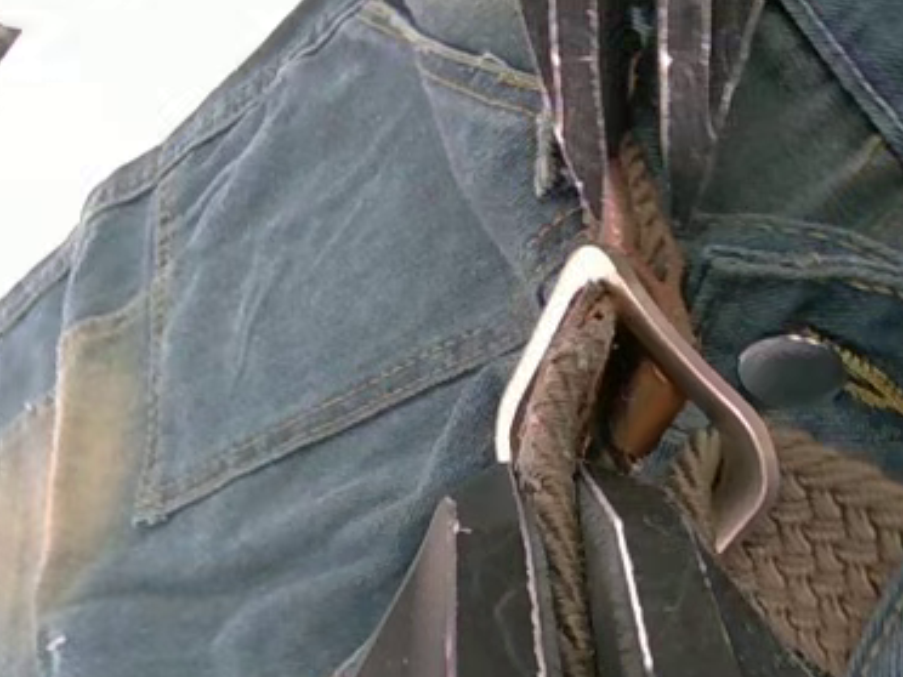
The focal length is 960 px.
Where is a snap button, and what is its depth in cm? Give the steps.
Location: (785, 370)
Edge pixels: (739, 371), (843, 371)
Size in the image = 843 - 739 = 104 px
Real size: about 1.7 cm
Distance = focal length * real size / size in the image = 960 * 1.7 / 104 = 15.7 cm
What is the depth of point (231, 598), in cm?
25.7
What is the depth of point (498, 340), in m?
0.228
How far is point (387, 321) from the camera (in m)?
0.258
